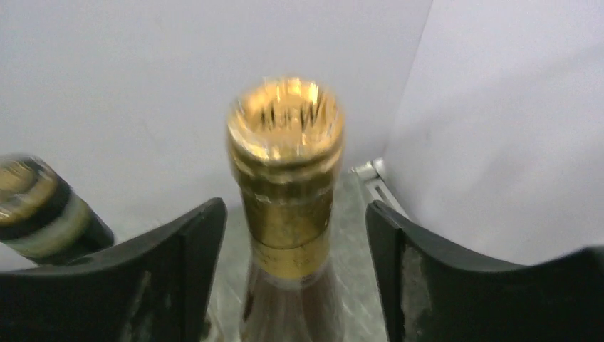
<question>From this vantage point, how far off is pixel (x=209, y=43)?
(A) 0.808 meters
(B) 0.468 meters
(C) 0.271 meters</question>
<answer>C</answer>
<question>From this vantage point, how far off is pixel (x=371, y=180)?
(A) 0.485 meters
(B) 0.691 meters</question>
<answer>A</answer>
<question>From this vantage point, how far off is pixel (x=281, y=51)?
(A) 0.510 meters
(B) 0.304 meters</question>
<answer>B</answer>
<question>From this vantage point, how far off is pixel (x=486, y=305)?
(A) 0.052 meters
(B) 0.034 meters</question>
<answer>A</answer>
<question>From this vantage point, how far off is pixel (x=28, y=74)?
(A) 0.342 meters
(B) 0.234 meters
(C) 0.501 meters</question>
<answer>B</answer>
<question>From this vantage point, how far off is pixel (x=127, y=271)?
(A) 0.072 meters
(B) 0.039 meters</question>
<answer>A</answer>
